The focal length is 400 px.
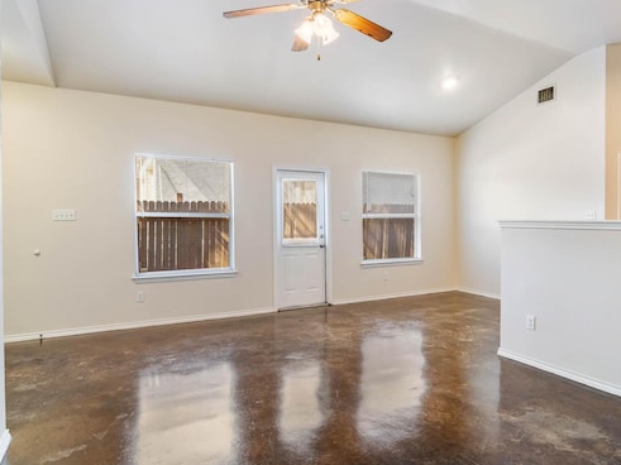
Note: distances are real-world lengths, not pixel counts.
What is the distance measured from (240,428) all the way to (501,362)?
2.39 m

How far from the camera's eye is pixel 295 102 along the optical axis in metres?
5.28

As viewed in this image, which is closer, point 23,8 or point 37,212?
point 23,8

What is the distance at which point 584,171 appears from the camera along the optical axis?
4.87 meters

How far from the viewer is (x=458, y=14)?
4.00 metres

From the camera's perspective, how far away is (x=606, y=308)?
2.91m

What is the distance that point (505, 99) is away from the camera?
5768mm

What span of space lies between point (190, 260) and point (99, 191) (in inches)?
52.3

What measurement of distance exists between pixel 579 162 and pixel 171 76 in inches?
201

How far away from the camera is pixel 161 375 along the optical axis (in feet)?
11.2

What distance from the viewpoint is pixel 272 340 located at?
4.28 meters

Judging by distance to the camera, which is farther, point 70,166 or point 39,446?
point 70,166

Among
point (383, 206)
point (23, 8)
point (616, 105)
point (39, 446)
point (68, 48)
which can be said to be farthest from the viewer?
point (383, 206)

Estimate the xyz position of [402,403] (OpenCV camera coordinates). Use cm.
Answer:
(65, 120, 277)

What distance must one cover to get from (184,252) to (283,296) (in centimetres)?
149

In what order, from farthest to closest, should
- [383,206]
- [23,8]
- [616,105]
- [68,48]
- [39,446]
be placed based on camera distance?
[383,206] → [616,105] → [68,48] → [23,8] → [39,446]

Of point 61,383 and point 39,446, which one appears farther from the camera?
point 61,383

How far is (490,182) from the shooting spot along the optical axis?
20.6 feet

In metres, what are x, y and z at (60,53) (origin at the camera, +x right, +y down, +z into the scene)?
(-2.41, -1.73, 3.96)

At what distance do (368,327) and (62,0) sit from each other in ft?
14.2

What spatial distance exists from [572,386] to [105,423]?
3.36m

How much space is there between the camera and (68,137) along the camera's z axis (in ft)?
14.9

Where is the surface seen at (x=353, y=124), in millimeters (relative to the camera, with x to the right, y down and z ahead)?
(673, -1668, 6072)
